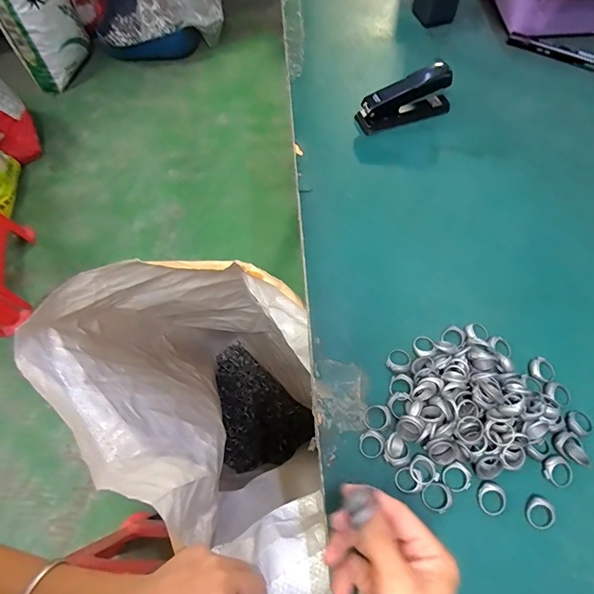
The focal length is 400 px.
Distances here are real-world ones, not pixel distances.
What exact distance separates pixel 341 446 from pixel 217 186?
4.019 ft

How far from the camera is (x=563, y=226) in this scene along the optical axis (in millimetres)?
454

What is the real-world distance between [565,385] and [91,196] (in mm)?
1578

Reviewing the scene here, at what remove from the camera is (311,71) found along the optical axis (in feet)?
1.94

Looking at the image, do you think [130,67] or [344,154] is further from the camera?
[130,67]

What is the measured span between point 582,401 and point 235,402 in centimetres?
78.1

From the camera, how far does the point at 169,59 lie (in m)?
1.76

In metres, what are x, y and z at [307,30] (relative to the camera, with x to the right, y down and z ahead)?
(0.017, -0.425, 0.638)

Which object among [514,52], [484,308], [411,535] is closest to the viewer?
[411,535]

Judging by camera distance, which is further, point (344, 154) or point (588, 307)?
point (344, 154)

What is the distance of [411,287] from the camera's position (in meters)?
0.42

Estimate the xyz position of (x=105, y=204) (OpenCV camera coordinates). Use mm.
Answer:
(-704, -339, 1464)

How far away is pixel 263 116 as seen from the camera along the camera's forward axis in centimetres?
172.0

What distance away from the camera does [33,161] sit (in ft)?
5.07

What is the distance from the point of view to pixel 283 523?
0.42 meters

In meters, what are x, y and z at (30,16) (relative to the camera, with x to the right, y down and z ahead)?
(-1.035, -1.090, 1.559)

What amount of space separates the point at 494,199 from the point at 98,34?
2.06 m

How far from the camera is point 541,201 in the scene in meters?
0.47

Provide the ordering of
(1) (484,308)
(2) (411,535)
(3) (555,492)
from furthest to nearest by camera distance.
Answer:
(1) (484,308)
(3) (555,492)
(2) (411,535)

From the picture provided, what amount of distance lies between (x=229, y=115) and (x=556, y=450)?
5.473 feet

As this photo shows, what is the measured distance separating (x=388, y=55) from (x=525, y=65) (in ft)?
0.65

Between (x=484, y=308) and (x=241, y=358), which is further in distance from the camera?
(x=241, y=358)

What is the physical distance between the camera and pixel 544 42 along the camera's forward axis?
604 mm
